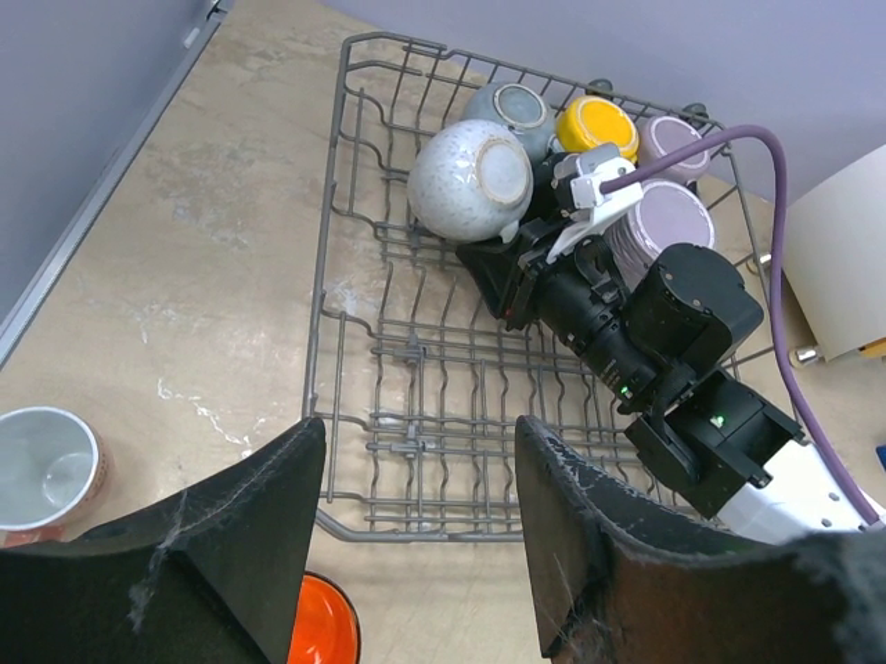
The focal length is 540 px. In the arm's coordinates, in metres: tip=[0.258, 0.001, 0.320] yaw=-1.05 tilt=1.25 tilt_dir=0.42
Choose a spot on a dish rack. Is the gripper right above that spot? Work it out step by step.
Dish rack: pixel (420, 386)
Going straight down, the gripper lands at: (325, 516)
Gap right in the image ≈ 0.073 m
Gap up in the image ≈ 0.111 m
Image right, in the arm's axes = (cos(yaw), sin(yaw)) = (cos(-1.05), sin(-1.05)) = (0.498, -0.867)
Image up, in the arm's axes = (-sin(yaw), cos(yaw)) = (0.867, 0.498)
Move = gap right × image right + gap up × image up = 0.073 × (0.498, -0.867) + 0.111 × (0.867, 0.498) = (0.133, -0.008) m
New position = tip + move = (0.258, 0.001) + (0.133, -0.008) = (0.391, -0.007) m
Length of the move = √(0.133² + (-0.008)²) = 0.133 m
Lined up (within 0.02 m)? 0.133 ≥ 0.02, so no
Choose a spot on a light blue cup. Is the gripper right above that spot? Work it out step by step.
Light blue cup: pixel (508, 104)
Going straight down, the gripper lands at: (325, 516)
Gap right in the image ≈ 0.130 m
Gap up in the image ≈ 0.365 m
Image right, in the arm's axes = (cos(yaw), sin(yaw)) = (cos(-1.05), sin(-1.05)) = (0.498, -0.867)
Image up, in the arm's axes = (-sin(yaw), cos(yaw)) = (0.867, 0.498)
Move = gap right × image right + gap up × image up = 0.130 × (0.498, -0.867) + 0.365 × (0.867, 0.498) = (0.381, 0.069) m
New position = tip + move = (0.258, 0.001) + (0.381, 0.069) = (0.639, 0.070) m
Length of the move = √(0.381² + 0.069²) = 0.387 m
Lined up (within 0.02 m)? 0.387 ≥ 0.02, so no
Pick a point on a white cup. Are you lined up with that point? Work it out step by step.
White cup: pixel (53, 459)
Going straight down, the gripper lands at: (325, 516)
Gap right in the image ≈ -0.189 m
Gap up in the image ≈ 0.031 m
Image right, in the arm's axes = (cos(yaw), sin(yaw)) = (cos(-1.05), sin(-1.05)) = (0.498, -0.867)
Image up, in the arm's axes = (-sin(yaw), cos(yaw)) = (0.867, 0.498)
Move = gap right × image right + gap up × image up = -0.189 × (0.498, -0.867) + 0.031 × (0.867, 0.498) = (-0.067, 0.179) m
New position = tip + move = (0.258, 0.001) + (-0.067, 0.179) = (0.191, 0.180) m
Length of the move = √((-0.067)² + 0.179²) = 0.191 m
Lined up (within 0.02 m)? 0.191 ≥ 0.02, so no
